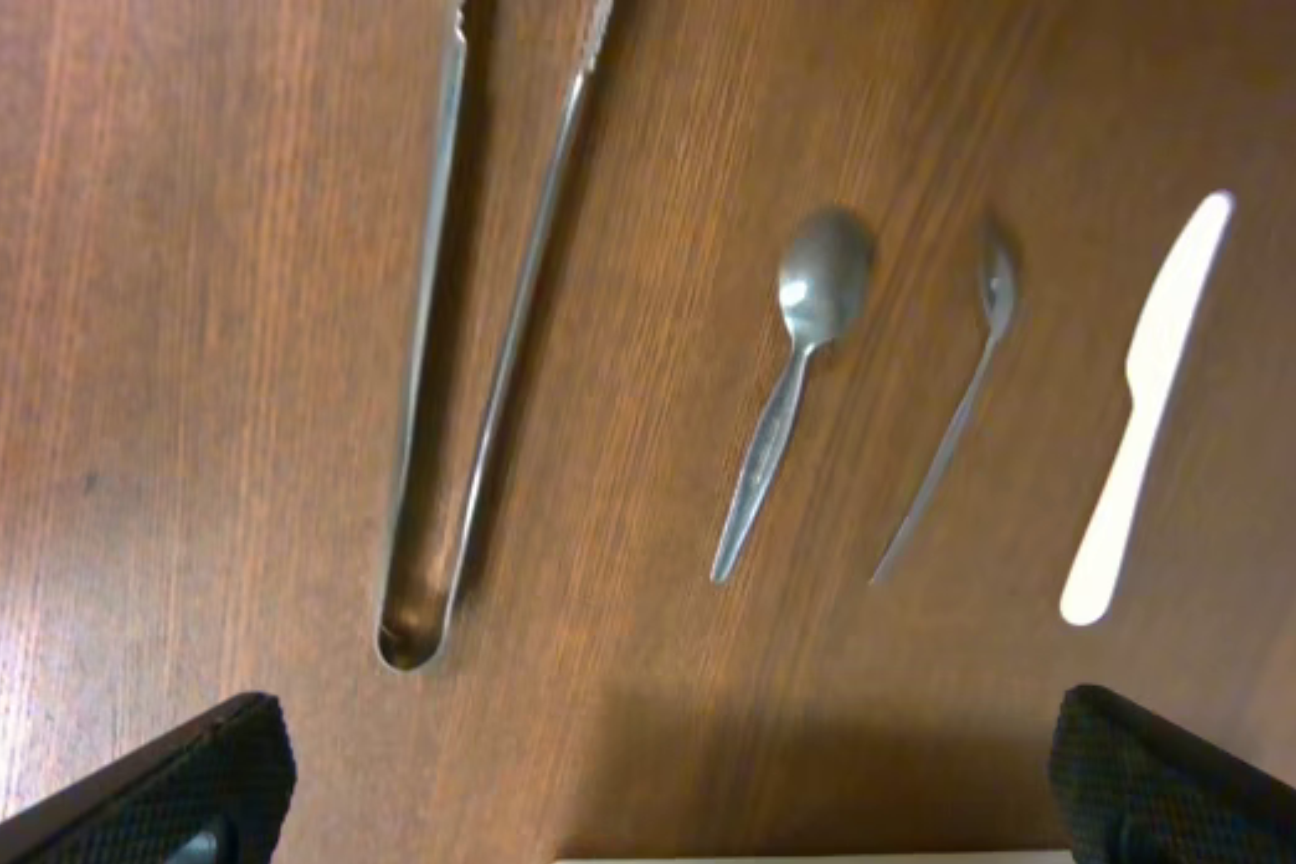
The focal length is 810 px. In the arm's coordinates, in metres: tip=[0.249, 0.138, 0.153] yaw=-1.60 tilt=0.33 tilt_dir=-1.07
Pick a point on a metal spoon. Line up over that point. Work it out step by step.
Metal spoon: pixel (828, 261)
Going straight down, the gripper lands at: (520, 408)
Offset right in the picture ~ 0.100 m
Offset up in the picture ~ 0.044 m
Picture right, in the arm's axes = (cos(yaw), sin(yaw)) = (cos(-1.60), sin(-1.60)) = (-0.029, -1.000)
Picture up, in the arm's axes = (-sin(yaw), cos(yaw)) = (1.000, -0.029)
Move = offset right * picture right + offset up * picture up = 0.100 * (-0.029, -1.000) + 0.044 * (1.000, -0.029) = (0.041, -0.101) m
New position = tip + move = (0.249, 0.138) + (0.041, -0.101) = (0.290, 0.037) m
Distance to move = sqrt(0.041**2 + (-0.101)**2) = 0.109 m
Already lined up (within 0.02 m)? 0.109 >= 0.02, so no
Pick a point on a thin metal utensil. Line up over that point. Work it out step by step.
Thin metal utensil: pixel (999, 274)
Going straight down, the gripper lands at: (520, 408)
Offset right in the picture ~ 0.167 m
Offset up in the picture ~ 0.039 m
Picture right, in the arm's axes = (cos(yaw), sin(yaw)) = (cos(-1.60), sin(-1.60)) = (-0.029, -1.000)
Picture up, in the arm's axes = (-sin(yaw), cos(yaw)) = (1.000, -0.029)
Move = offset right * picture right + offset up * picture up = 0.167 * (-0.029, -1.000) + 0.039 * (1.000, -0.029) = (0.034, -0.168) m
New position = tip + move = (0.249, 0.138) + (0.034, -0.168) = (0.283, -0.030) m
Distance to move = sqrt(0.034**2 + (-0.168)**2) = 0.171 m
Already lined up (within 0.02 m)? 0.171 >= 0.02, so no
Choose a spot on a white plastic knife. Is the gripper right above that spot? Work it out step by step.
White plastic knife: pixel (1185, 271)
Going straight down, the gripper lands at: (520, 408)
Offset right in the picture ~ 0.250 m
Offset up in the picture ~ 0.039 m
Picture right, in the arm's axes = (cos(yaw), sin(yaw)) = (cos(-1.60), sin(-1.60)) = (-0.029, -1.000)
Picture up, in the arm's axes = (-sin(yaw), cos(yaw)) = (1.000, -0.029)
Move = offset right * picture right + offset up * picture up = 0.250 * (-0.029, -1.000) + 0.039 * (1.000, -0.029) = (0.032, -0.251) m
New position = tip + move = (0.249, 0.138) + (0.032, -0.251) = (0.281, -0.113) m
Distance to move = sqrt(0.032**2 + (-0.251)**2) = 0.253 m
Lined up (within 0.02 m)? 0.253 >= 0.02, so no
